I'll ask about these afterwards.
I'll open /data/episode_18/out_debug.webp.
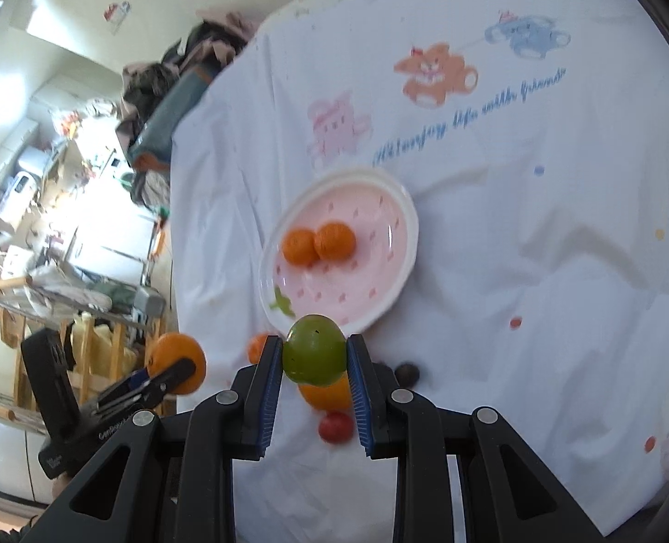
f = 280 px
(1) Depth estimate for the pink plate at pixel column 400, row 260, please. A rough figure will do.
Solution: 26 cm
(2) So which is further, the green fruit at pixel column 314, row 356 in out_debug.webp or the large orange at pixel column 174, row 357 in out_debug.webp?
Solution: The large orange
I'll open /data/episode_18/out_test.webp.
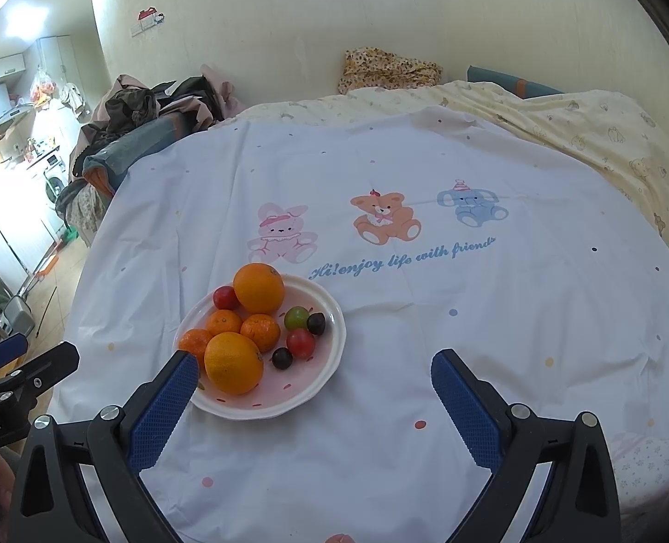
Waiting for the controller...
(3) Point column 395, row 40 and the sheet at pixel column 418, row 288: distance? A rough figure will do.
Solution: 169 cm
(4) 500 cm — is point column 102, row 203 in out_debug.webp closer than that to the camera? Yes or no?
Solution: Yes
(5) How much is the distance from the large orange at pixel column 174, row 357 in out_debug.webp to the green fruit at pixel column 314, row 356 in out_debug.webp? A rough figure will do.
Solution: 16 cm
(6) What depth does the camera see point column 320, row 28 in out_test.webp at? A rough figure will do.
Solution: 115 cm
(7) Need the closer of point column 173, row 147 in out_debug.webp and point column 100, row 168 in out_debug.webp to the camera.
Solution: Point column 173, row 147 in out_debug.webp
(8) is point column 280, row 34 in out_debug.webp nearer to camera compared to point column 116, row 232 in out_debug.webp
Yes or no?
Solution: Yes
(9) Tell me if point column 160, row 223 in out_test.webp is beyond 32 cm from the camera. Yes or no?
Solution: Yes
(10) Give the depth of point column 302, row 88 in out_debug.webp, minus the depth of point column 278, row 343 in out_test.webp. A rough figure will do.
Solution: 15 cm
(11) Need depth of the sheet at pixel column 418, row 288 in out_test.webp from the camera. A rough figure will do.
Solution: 34 cm
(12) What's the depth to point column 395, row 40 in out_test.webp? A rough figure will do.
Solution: 124 cm
